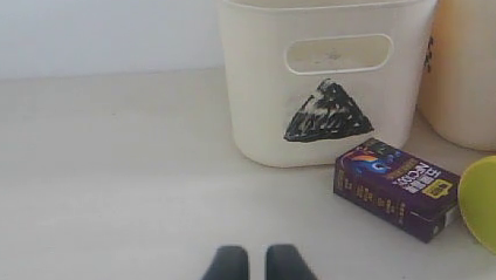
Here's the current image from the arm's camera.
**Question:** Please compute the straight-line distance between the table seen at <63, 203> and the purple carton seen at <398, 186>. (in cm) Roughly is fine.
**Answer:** Roughly 26 cm

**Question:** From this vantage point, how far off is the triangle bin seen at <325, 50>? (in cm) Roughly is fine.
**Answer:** Roughly 47 cm

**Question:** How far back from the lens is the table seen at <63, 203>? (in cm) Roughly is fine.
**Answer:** Roughly 45 cm

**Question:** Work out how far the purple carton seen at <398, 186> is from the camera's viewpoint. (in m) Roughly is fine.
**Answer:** Roughly 0.40 m

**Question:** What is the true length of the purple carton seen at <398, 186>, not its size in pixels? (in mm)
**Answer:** Roughly 94 mm

